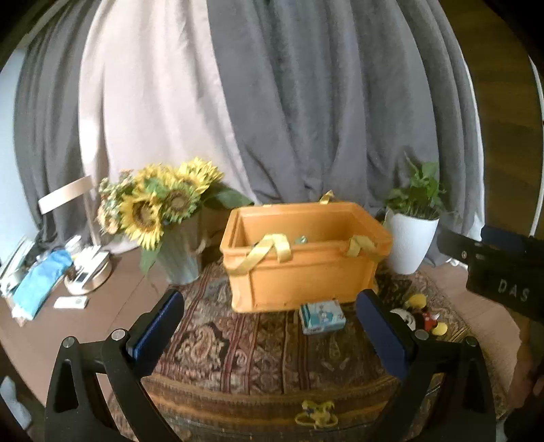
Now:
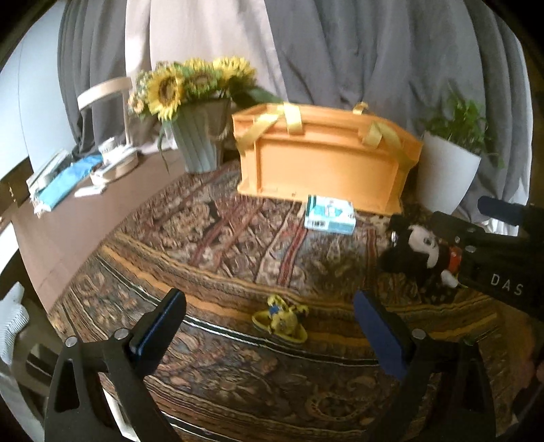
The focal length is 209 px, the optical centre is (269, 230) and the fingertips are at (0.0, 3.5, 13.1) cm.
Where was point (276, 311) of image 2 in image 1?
[312, 411]
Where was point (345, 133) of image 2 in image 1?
[328, 251]
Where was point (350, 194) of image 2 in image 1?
[333, 293]
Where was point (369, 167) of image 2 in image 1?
[348, 270]
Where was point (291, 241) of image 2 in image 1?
[297, 350]
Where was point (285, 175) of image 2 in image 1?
[276, 291]
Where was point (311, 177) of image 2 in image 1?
[299, 288]
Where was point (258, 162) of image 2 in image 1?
[251, 284]
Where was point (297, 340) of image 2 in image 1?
[333, 424]
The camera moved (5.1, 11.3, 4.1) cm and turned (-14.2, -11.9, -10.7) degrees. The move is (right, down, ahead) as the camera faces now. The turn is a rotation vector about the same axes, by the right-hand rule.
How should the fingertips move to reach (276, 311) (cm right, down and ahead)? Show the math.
Match in image 1: (312, 411)
Lens distortion: large, but it has little effect on this depth
With the camera's turn undone = (312, 411) rotated by (14.2, 11.9, 10.7) degrees = (322, 348)
Disparity in x = 322 − 276 = 46 px
Pixels from centre = 322 − 269 = 53 px
Depth = (focal length × move right − pixels from centre × move ahead) / disparity = (209 × 5.1 − 53 × 4.1) / 46 = (1065.9 − 217.3) / 46 = 848.6 / 46 = 18.4 cm
Right of the camera ≈ 0.6 cm
Down from the camera ≈ 7.6 cm
From the fingertips = (right, down, depth) − fingertips = (0.6, 7.6, 18.4) − (0.0, 3.5, 13.1) = (0.6, 4.1, 5.3) cm
Between the fingers? no
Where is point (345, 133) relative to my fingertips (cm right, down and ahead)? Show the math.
Match in image 1: (328, 251)
Lens distortion: too large to triangulate
Depth ≈ 25.1 cm
Right of the camera ≈ 10.4 cm
Down from the camera ≈ -13.3 cm
From the fingertips = (right, down, depth) − fingertips = (10.4, -13.3, 25.1) − (0.0, 3.5, 13.1) = (10.4, -16.8, 12.0) cm
Between the fingers? no
